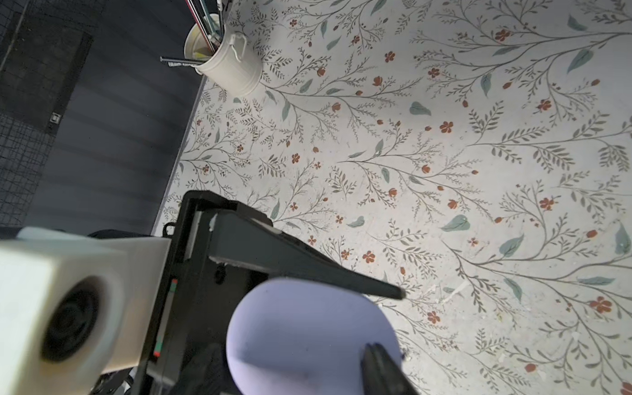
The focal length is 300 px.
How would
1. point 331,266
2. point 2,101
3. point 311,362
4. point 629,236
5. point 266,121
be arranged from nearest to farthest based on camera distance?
point 311,362 < point 331,266 < point 629,236 < point 2,101 < point 266,121

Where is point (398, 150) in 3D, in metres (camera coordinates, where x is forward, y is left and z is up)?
(0.456, -0.119, 0.064)

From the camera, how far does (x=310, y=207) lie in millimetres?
500

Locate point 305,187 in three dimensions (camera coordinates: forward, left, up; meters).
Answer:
(0.510, 0.021, 0.015)

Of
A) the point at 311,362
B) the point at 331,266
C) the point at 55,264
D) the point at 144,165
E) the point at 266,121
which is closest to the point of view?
the point at 55,264

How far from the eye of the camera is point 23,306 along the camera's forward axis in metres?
0.06

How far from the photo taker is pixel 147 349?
0.13m

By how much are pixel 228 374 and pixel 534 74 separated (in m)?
0.47

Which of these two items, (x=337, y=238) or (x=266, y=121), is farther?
(x=266, y=121)

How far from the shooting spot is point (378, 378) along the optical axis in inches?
3.26

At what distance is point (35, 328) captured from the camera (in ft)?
0.20

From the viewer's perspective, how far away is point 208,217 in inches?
5.32

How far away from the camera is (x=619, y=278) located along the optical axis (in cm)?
34.0

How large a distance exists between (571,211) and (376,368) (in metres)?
0.39

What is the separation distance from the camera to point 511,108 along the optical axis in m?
0.41

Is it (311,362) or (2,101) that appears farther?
(2,101)

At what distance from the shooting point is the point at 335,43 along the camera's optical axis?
20.94 inches

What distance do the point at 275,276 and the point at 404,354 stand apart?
34.5 centimetres

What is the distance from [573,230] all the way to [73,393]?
0.45m

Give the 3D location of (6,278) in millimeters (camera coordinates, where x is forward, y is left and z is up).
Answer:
(61, 67, -16)

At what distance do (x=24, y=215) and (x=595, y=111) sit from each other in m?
0.82

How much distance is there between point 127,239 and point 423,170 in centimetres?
39.4

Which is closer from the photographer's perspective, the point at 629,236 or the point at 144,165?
the point at 629,236
